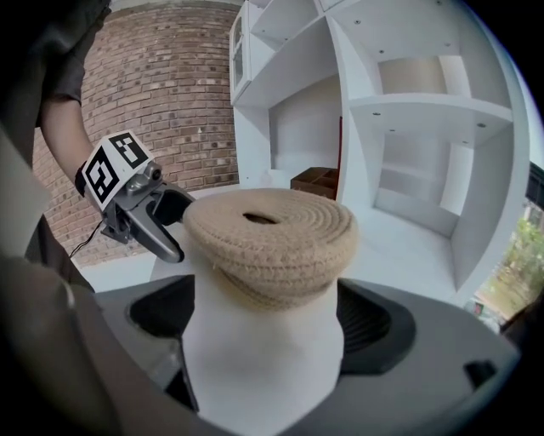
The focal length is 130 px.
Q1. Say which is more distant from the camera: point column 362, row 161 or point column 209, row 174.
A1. point column 209, row 174

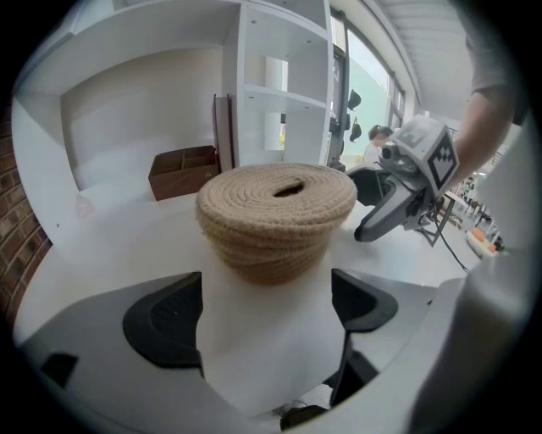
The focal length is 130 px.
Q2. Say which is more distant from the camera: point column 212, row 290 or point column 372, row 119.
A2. point column 372, row 119

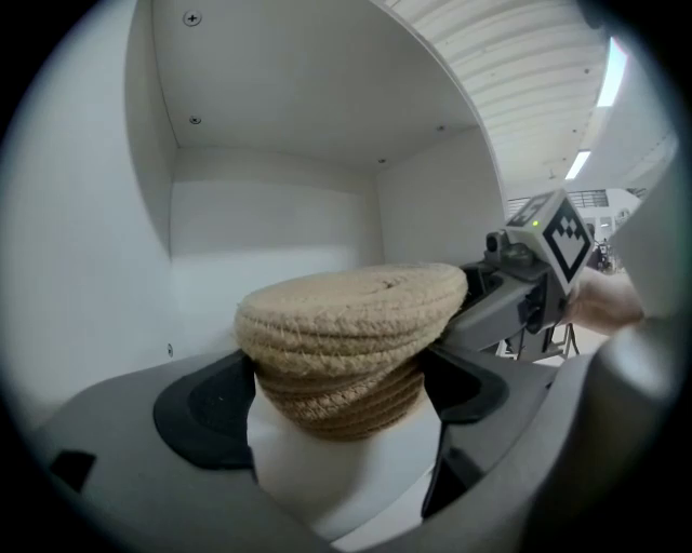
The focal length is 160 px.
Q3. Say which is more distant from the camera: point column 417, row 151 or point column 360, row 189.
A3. point column 360, row 189

